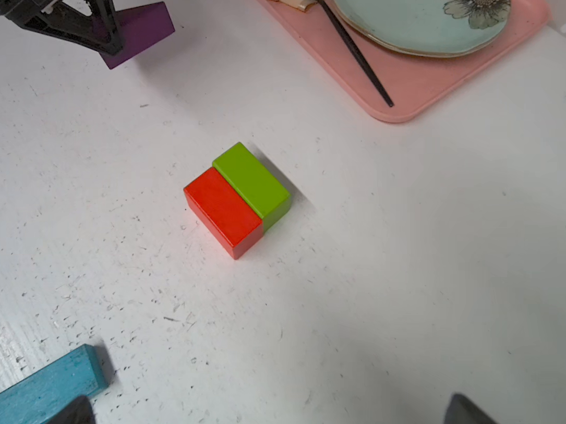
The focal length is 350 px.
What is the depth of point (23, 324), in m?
0.248
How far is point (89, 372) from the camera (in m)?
0.224
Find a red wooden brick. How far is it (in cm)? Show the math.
Position in the image: (223, 210)
Edges: (207, 227), (240, 197)
Size in pixels = sqrt((240 - 207)**2 + (227 - 197)**2) = 45 px
Real size ~ 3.2 cm
Distance = focal length * real size / size in pixels = 350 * 3.2 / 45 = 24.9 cm
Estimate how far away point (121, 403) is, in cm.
23.1
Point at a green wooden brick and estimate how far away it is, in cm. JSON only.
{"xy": [254, 182], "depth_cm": 26.7}
